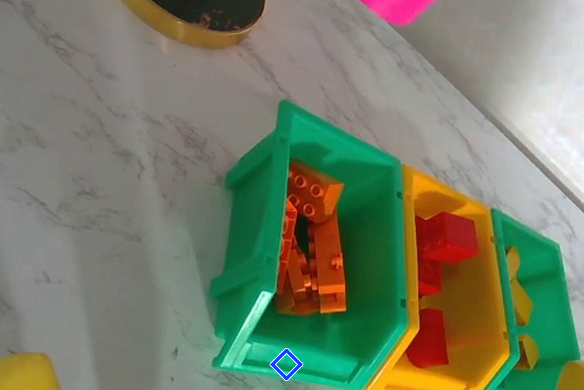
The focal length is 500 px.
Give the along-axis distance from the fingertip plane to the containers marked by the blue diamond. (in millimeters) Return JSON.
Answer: {"result_mm": 170}
